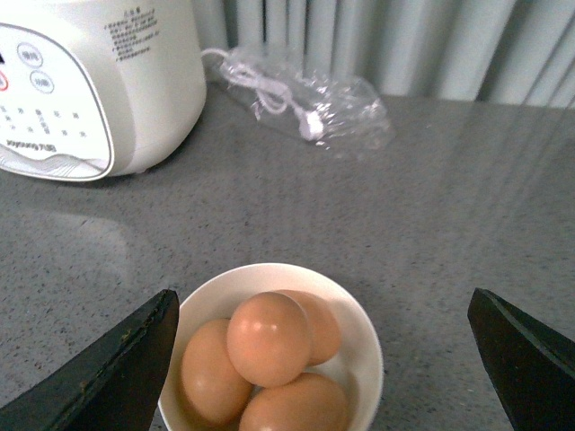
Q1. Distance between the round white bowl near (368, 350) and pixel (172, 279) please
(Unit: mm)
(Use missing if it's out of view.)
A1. Roughly 157 mm in a straight line.

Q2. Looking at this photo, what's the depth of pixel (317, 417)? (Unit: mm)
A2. About 169 mm.

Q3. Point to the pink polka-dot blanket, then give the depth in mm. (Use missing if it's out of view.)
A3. missing

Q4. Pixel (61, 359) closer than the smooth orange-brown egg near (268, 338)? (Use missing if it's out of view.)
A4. no

